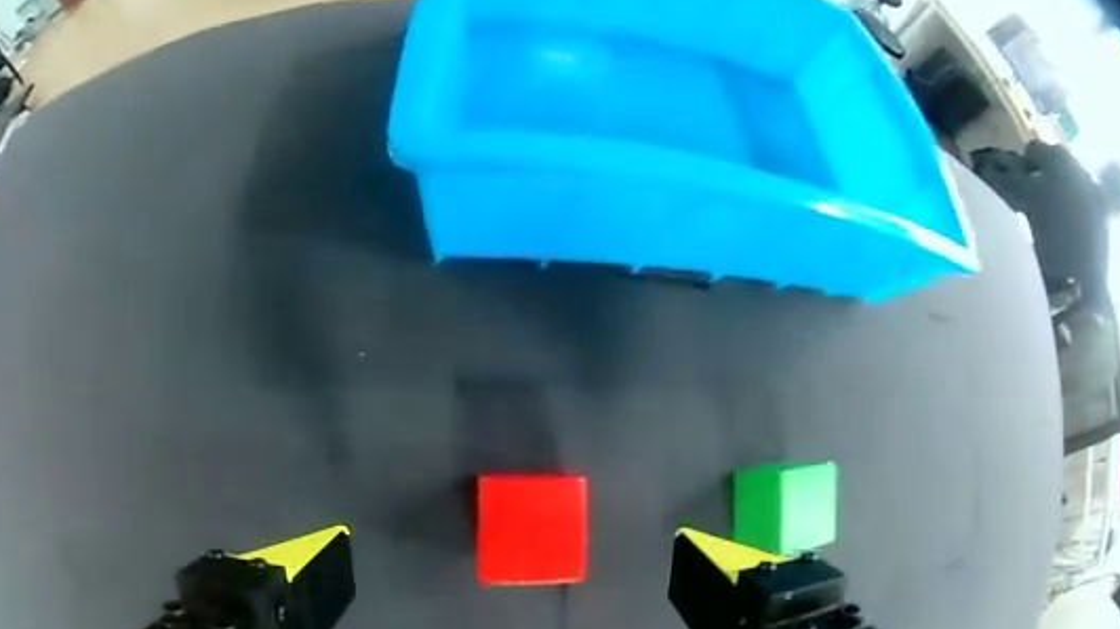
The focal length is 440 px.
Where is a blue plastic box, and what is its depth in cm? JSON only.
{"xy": [624, 95], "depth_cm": 17.2}
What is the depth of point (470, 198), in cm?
11.0
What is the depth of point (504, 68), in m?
0.166
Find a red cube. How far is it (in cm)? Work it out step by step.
Location: (529, 516)
Edge pixels: (476, 530), (586, 530)
Size in pixels = 586 - 476 = 110 px
Physical size ≈ 2.9 cm
Distance = focal length · physical size / size in pixels = 440 · 2.9 / 110 = 11.6 cm
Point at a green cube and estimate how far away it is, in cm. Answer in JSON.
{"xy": [782, 501], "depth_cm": 11.9}
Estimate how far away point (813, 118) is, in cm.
18.6
